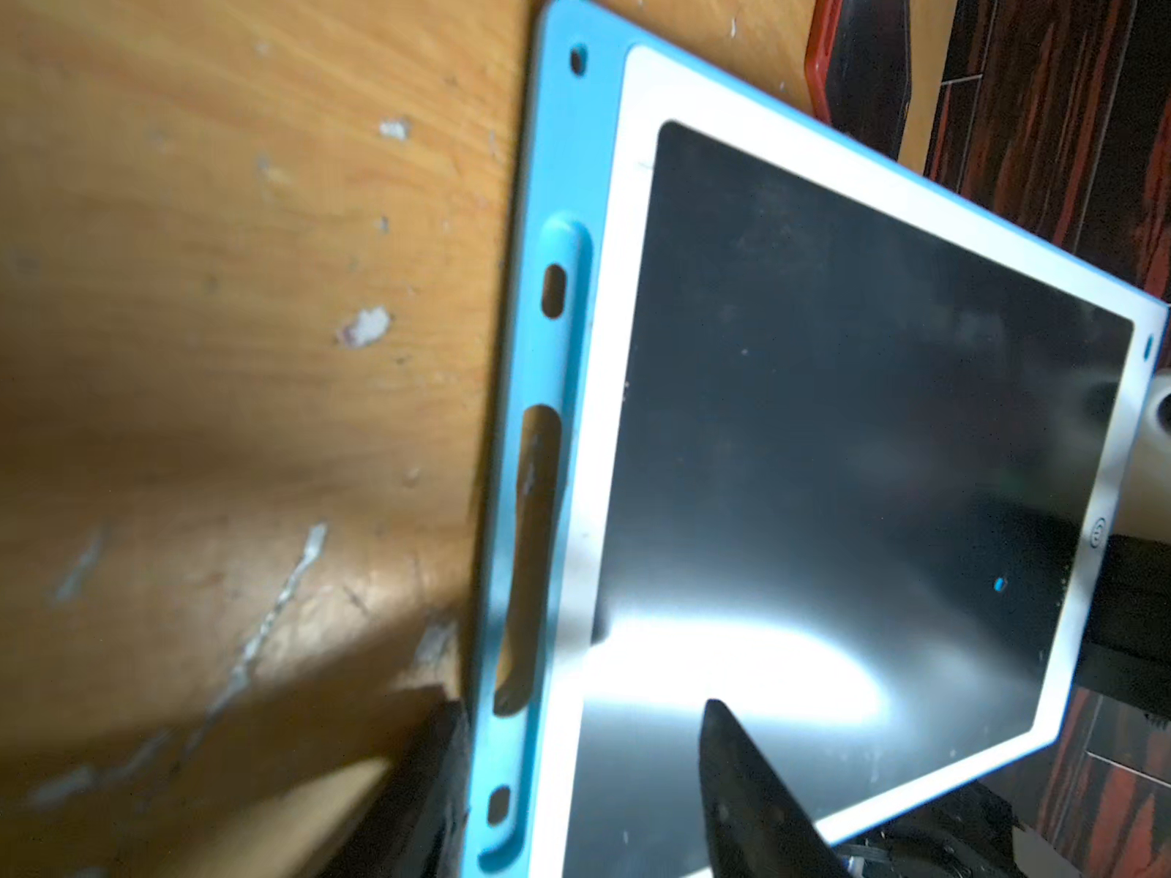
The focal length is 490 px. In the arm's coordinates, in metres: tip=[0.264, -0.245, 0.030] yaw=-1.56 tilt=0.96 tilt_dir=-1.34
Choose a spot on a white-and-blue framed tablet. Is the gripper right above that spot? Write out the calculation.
White-and-blue framed tablet: pixel (841, 379)
Where the gripper would land: (544, 705)
Gap right in the image ≈ 0.082 m
Gap up in the image ≈ 0.053 m
Image right, in the arm's axes = (cos(yaw), sin(yaw)) = (cos(-1.56), sin(-1.56)) = (0.011, -1.000)
Image up, in the arm's axes = (-sin(yaw), cos(yaw)) = (1.000, 0.011)
Move = gap right × image right + gap up × image up = 0.082 × (0.011, -1.000) + 0.053 × (1.000, 0.011) = (0.054, -0.081) m
New position = tip + move = (0.264, -0.245) + (0.054, -0.081) = (0.318, -0.326) m
Length of the move = √(0.054² + (-0.081)²) = 0.097 m
Lined up (within 0.02 m)? 0.097 ≥ 0.02, so no
